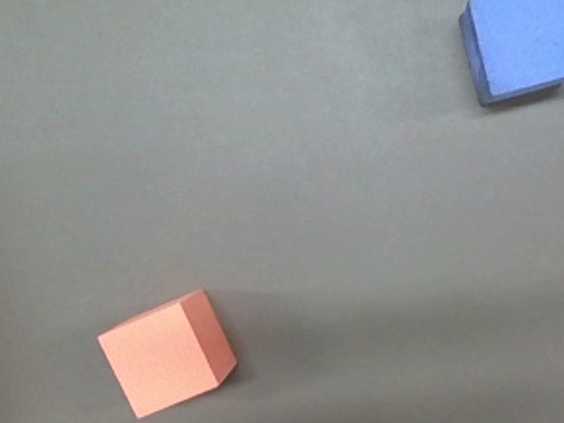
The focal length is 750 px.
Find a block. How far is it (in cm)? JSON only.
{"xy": [169, 356], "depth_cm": 48.0}
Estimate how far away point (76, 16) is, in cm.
50.2
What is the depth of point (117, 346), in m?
0.479
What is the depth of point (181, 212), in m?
0.526
